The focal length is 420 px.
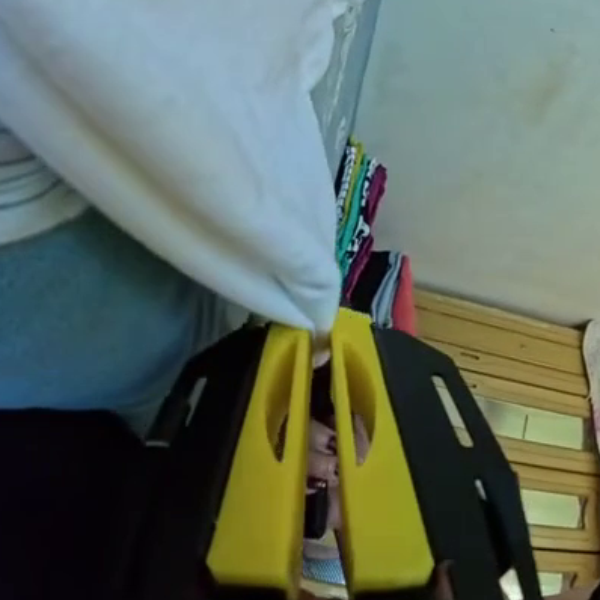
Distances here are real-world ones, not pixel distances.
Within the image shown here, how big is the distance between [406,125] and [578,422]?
1689 millimetres

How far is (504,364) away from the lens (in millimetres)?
1892

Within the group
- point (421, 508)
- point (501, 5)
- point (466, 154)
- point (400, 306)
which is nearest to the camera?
point (421, 508)

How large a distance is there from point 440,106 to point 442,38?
230 millimetres

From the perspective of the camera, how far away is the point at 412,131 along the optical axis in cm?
126.4

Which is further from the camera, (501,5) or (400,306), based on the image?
(400,306)

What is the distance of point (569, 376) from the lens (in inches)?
73.85

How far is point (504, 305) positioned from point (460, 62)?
4.509ft

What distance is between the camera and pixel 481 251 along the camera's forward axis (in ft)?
5.60

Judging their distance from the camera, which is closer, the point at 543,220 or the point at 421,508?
the point at 421,508

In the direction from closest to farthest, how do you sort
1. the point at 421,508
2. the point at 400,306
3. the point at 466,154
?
the point at 421,508 → the point at 466,154 → the point at 400,306

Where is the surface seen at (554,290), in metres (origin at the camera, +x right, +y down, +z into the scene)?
(1.209, -0.062, 1.802)

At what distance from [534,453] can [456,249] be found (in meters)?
1.05

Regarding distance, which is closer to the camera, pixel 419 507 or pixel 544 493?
pixel 419 507

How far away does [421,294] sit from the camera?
205.2cm

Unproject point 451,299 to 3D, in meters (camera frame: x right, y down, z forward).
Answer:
(0.761, -0.010, 2.046)

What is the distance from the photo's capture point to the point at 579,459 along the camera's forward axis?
5.690 feet

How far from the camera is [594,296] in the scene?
1743 mm

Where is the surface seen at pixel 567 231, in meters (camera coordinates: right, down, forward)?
(1.034, -0.282, 1.438)

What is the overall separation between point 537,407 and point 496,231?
0.91m

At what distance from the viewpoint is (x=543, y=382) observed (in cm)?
186.2

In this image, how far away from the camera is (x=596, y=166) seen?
1.14m

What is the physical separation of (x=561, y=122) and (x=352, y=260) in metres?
0.78
